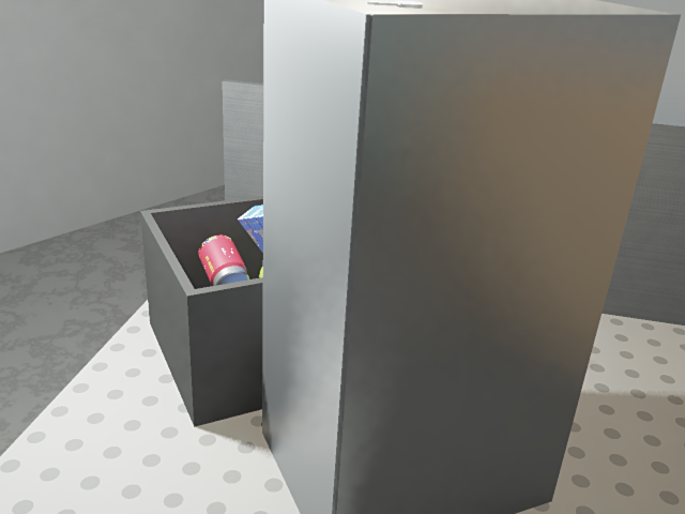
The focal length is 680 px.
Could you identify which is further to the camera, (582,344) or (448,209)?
(582,344)

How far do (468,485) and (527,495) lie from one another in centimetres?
10.9

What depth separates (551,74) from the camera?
0.597 m

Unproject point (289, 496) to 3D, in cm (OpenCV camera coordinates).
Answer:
(-6.9, 31.0, 88.1)

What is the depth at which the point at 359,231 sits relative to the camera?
58.7 centimetres

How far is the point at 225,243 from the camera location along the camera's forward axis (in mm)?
1114

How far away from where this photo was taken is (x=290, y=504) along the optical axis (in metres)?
0.868

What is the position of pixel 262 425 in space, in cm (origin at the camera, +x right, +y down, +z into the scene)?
(-11.5, 24.2, 97.6)

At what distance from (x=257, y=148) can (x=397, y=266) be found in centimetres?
105.2

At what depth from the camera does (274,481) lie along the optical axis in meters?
0.903

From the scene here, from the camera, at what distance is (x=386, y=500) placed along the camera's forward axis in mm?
761

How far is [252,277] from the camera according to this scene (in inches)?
49.77

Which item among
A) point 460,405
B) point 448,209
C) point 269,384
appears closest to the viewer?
point 448,209

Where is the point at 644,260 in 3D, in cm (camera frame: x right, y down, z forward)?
(68.1, 0.8, 153.4)

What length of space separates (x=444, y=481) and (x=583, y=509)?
23.3cm

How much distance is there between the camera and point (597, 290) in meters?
0.750

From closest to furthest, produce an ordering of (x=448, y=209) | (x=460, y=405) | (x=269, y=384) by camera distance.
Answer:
1. (x=448, y=209)
2. (x=460, y=405)
3. (x=269, y=384)

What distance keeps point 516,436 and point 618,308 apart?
0.910m

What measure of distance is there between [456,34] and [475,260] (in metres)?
0.217

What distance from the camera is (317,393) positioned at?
0.731 metres

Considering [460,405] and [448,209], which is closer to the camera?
[448,209]

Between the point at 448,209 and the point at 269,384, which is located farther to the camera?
the point at 269,384

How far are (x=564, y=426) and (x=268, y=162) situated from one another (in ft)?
1.582
